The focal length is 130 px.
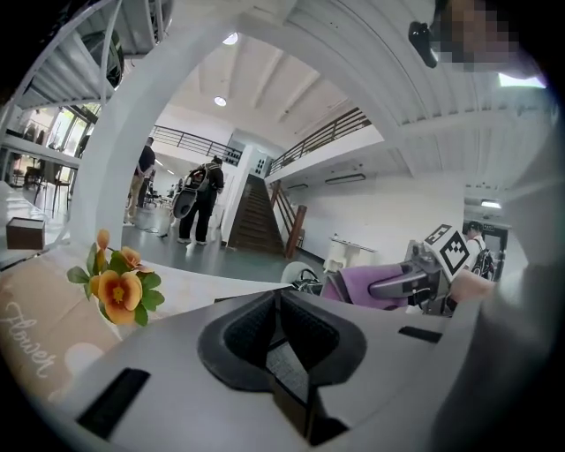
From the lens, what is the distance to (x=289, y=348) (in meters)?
0.146

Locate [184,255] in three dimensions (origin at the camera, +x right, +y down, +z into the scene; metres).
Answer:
(-1.240, 0.383, 1.523)

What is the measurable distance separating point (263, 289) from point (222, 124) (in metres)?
6.918

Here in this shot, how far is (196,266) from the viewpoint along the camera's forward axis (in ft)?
4.638

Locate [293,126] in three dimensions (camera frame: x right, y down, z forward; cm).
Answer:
(71.2, -475.6, 546.5)

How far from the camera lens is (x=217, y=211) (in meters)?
2.526

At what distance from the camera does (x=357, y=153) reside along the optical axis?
2.015 meters

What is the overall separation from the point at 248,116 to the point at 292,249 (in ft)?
19.855

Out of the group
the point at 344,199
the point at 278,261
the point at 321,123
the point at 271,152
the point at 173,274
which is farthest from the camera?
the point at 271,152

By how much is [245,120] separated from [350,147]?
206.72 inches

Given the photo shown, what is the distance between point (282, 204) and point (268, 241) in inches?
54.25

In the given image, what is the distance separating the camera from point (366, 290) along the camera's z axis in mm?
200

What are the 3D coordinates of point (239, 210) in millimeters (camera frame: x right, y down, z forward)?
(-727, -299, 2434)

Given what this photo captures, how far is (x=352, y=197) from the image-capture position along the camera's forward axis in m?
3.164

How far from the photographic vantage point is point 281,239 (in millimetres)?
3512

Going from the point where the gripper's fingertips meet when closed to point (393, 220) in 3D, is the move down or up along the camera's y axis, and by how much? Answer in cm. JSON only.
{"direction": "up", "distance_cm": 18.0}

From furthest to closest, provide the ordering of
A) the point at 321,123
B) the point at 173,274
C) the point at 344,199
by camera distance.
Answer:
the point at 321,123 → the point at 344,199 → the point at 173,274

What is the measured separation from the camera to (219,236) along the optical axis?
3056 millimetres

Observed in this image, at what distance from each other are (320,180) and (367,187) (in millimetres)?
1576

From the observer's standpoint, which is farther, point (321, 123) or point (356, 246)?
point (321, 123)

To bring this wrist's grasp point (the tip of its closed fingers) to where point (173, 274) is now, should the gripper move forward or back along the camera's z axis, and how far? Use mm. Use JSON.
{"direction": "forward", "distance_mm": 205}

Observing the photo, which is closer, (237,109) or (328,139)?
(328,139)

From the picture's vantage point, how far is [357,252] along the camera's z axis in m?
2.625

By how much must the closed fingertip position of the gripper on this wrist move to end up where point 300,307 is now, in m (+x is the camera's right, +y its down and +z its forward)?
(0.006, -0.001, -0.032)

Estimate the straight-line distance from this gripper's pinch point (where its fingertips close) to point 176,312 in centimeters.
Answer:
25.3

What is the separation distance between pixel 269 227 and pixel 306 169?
1.866 metres

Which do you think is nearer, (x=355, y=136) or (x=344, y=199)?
(x=355, y=136)
